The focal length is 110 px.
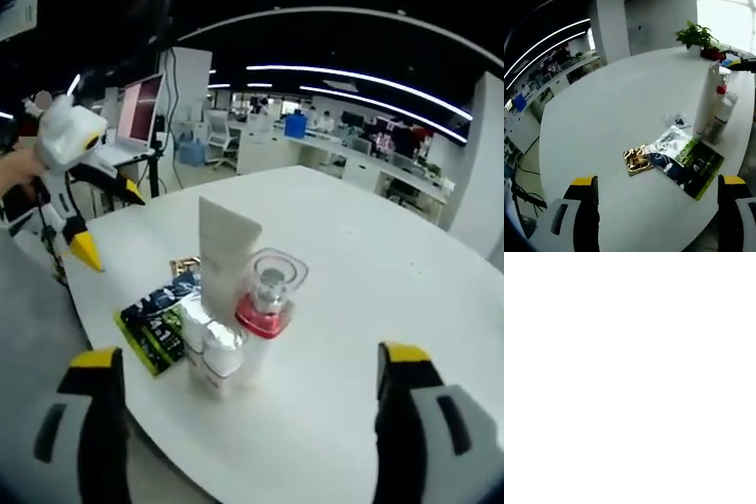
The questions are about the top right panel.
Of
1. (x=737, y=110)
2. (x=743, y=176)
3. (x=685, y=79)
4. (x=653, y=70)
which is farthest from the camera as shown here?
(x=653, y=70)

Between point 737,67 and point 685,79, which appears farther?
point 685,79

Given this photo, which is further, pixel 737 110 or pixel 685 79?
pixel 685 79

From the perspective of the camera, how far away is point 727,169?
15.7 centimetres

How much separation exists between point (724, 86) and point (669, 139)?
179mm

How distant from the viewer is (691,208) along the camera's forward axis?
0.139 m

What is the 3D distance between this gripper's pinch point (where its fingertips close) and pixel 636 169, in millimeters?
115

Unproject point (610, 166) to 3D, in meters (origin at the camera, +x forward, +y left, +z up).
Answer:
(0.251, 0.050, -0.094)

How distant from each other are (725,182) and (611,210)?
0.689 feet

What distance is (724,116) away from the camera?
14.8cm

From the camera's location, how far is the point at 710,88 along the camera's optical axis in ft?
0.421

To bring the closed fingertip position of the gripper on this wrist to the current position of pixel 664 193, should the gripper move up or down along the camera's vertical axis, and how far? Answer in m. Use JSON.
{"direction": "down", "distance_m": 0.076}

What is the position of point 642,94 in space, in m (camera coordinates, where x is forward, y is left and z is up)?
(0.424, -0.045, 0.125)

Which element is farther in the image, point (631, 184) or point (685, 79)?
point (685, 79)

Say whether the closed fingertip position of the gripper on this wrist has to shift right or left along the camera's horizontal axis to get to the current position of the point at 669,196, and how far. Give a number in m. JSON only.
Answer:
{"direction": "right", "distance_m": 0.043}

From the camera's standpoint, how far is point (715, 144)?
0.207 m

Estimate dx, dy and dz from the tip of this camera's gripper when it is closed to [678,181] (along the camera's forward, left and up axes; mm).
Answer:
(61, -65, -55)

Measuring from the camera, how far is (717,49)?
60.0 centimetres

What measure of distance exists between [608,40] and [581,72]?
3.906 feet

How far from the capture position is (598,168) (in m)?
0.254

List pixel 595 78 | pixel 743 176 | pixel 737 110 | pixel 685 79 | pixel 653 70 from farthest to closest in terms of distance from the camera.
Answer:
pixel 595 78, pixel 653 70, pixel 685 79, pixel 737 110, pixel 743 176

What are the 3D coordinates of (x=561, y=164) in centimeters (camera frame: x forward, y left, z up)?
(29.0, 22.5, -11.5)

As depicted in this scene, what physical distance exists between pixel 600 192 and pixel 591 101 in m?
0.397

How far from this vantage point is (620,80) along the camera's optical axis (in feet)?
1.919

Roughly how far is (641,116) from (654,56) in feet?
2.757

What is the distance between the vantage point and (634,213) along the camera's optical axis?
0.540 ft

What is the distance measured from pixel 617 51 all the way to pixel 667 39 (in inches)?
48.11
